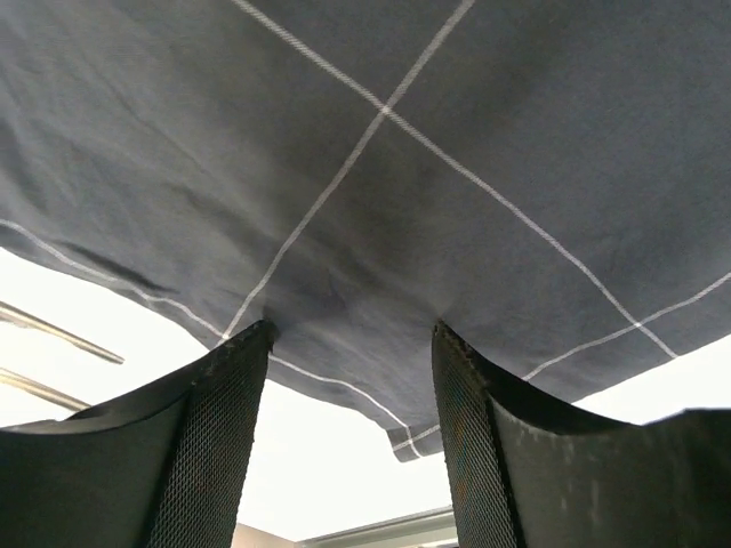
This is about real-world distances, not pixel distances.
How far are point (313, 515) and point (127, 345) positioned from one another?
0.215 metres

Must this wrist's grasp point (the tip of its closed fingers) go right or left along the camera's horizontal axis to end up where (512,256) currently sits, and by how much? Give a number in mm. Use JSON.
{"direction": "right", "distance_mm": 45}

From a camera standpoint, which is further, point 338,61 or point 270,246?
point 270,246

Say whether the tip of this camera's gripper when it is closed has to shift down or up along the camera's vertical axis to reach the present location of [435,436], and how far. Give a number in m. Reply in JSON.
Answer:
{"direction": "down", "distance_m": 0.051}

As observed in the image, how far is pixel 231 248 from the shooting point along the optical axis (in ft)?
0.415

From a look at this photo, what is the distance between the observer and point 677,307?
119 mm

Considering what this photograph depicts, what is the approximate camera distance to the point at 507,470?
67 millimetres

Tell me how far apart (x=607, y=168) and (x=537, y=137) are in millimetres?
17

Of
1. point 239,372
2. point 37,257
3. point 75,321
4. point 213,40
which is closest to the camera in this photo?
point 213,40

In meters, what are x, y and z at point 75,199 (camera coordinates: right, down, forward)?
(-0.080, -0.022, 0.123)

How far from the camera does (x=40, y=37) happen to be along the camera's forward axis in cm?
9.3

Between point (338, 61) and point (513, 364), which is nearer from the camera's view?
point (338, 61)

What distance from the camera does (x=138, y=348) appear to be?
0.194m

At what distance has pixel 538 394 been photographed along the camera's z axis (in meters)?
0.087

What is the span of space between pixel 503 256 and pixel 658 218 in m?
0.036

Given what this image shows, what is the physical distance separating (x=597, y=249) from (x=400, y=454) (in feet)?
0.460

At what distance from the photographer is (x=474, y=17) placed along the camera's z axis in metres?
0.078

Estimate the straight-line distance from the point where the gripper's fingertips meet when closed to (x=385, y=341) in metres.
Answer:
0.014

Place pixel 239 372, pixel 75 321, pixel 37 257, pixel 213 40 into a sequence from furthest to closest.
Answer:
pixel 75 321, pixel 37 257, pixel 239 372, pixel 213 40

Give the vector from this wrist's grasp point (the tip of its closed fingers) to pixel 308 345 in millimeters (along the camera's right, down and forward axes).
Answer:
(-13, 6, 2)

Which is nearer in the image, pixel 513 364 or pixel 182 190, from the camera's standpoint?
pixel 182 190

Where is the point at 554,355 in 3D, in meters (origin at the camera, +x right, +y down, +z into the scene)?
(0.060, 0.024, 0.141)

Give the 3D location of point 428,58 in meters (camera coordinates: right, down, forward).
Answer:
(0.012, -0.041, 0.084)

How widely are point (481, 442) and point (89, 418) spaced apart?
0.220 feet

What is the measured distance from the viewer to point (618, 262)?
0.372ft

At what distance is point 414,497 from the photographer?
0.889ft
